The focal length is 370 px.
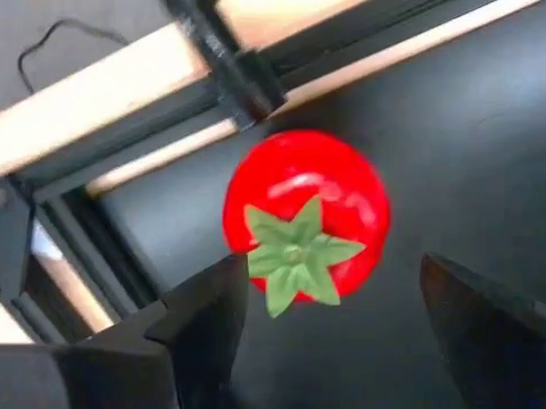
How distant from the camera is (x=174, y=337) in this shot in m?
0.061

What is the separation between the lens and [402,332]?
21.0 cm

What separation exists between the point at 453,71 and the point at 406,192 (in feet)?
0.194

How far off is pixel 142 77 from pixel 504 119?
0.530ft

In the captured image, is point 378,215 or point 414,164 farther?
point 414,164

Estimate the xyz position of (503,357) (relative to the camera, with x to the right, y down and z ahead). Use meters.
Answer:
(0.044, 0.029, 0.066)

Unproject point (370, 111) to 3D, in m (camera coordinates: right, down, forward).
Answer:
(0.045, -0.043, 0.166)

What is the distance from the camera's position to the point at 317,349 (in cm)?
22.3

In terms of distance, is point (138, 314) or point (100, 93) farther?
point (100, 93)

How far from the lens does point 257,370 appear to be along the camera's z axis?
0.769 feet

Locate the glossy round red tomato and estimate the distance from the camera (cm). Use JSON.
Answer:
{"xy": [306, 222], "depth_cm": 11.8}

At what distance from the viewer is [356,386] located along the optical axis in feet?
0.755

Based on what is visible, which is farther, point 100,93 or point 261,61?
point 100,93

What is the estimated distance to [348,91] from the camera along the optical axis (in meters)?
0.164

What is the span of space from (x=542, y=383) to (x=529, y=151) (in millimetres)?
142

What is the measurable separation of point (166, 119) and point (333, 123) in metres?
0.075

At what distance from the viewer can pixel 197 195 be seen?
0.638 feet

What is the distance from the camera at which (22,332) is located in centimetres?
22.6
